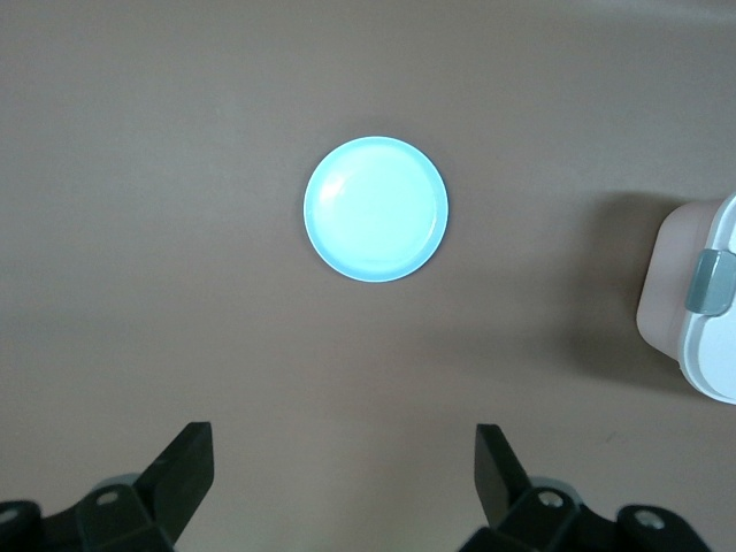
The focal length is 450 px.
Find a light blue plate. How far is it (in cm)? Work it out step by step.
Location: (376, 194)
Endpoints: (376, 137), (376, 281)
Size in the image = 281 − 137 = 144 px
Actual size ≈ 18.4 cm
Depth = focal length × actual size / size in the image = 450 × 18.4 / 144 = 57.5 cm
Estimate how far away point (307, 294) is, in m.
0.610
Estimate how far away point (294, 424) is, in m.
0.637
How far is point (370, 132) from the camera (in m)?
0.578
